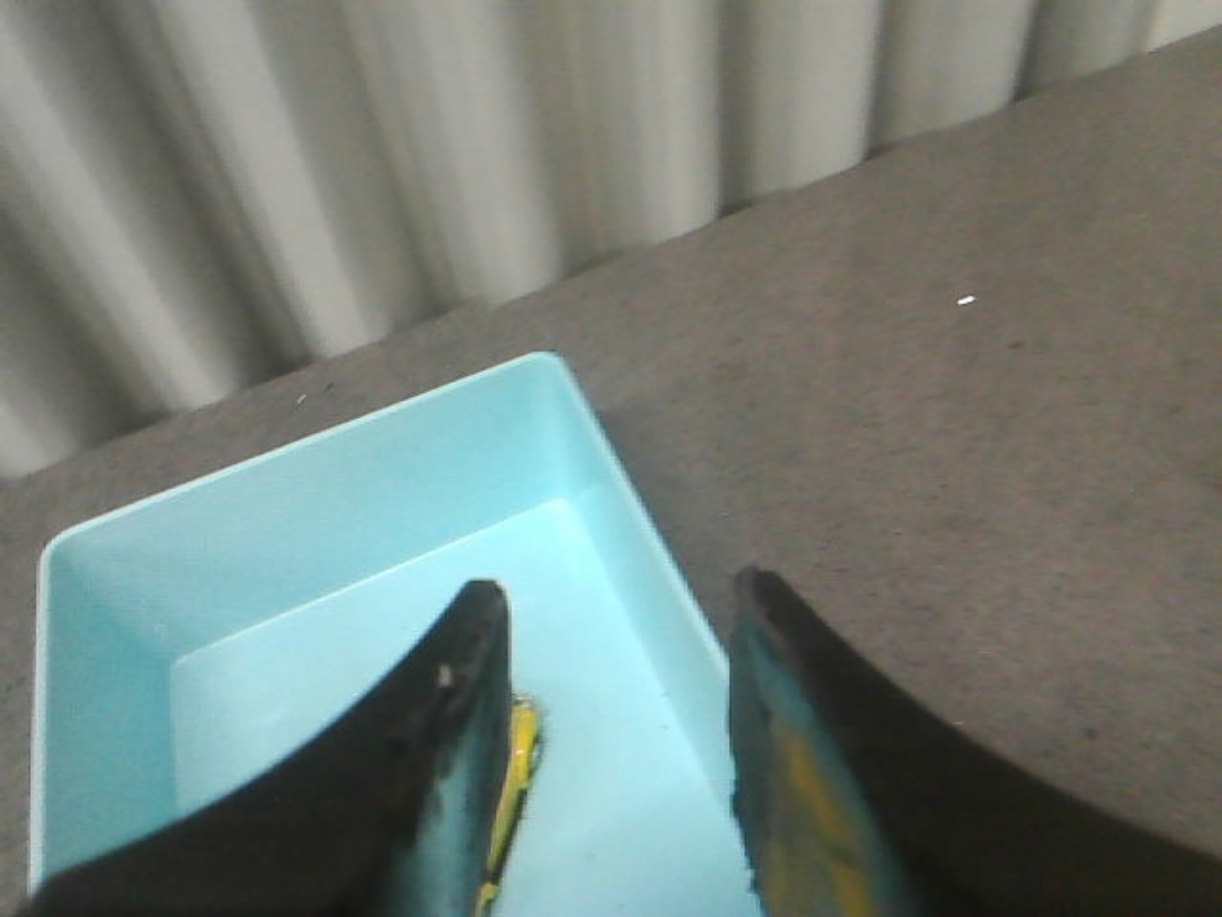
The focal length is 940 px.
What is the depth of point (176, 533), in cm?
41.2
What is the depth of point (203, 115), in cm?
51.2
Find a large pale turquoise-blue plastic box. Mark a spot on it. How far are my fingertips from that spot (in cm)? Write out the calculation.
Where the fingertips would meet: at (608, 688), depth: about 11.6 cm
Large pale turquoise-blue plastic box: at (222, 612), depth: about 45.4 cm
Ahead = object depth - fingertip depth = 45.4 - 11.6 = 33.8 cm
Right of the fingertips: about -18.6 cm
Down from the fingertips: about 5.9 cm
Total distance = sqrt(ahead^2 + right^2 + down^2) = sqrt(33.8^2 + (-18.6)^2 + 5.9^2) = 39.0 cm
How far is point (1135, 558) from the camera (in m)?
0.455
